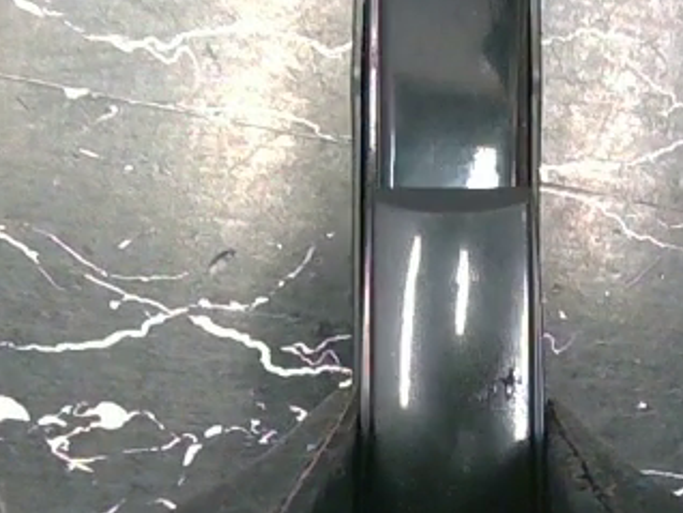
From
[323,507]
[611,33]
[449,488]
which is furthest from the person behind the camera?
[611,33]

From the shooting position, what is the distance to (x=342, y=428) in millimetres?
125

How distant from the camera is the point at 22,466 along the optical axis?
0.192 metres

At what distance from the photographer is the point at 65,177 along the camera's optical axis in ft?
0.613

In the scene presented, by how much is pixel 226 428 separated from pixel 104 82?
78mm

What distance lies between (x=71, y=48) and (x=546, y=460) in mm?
128

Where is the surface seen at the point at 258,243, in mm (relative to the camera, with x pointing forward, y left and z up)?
(188, 17, 3)

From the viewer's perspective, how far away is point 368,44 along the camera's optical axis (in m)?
0.138

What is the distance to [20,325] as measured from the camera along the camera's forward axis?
190 mm

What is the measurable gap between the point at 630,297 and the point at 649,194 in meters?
0.024

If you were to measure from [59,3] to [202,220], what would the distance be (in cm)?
5.2

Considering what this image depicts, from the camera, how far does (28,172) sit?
0.187 metres

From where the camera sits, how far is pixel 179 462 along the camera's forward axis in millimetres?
192

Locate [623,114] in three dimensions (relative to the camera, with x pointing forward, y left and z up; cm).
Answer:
(18.5, -6.3, 3.2)

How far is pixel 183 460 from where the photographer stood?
0.192m

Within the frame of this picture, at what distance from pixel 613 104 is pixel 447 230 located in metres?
0.077

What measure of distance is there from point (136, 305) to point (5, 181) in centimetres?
3.7

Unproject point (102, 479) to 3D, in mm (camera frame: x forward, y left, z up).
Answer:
(192, 53, -50)

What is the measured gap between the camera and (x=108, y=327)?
189mm

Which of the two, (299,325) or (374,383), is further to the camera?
(299,325)

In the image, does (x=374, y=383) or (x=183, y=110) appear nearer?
(x=374, y=383)

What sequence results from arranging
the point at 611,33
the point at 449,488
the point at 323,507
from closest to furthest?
the point at 323,507 < the point at 449,488 < the point at 611,33

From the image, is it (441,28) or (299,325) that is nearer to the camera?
(441,28)
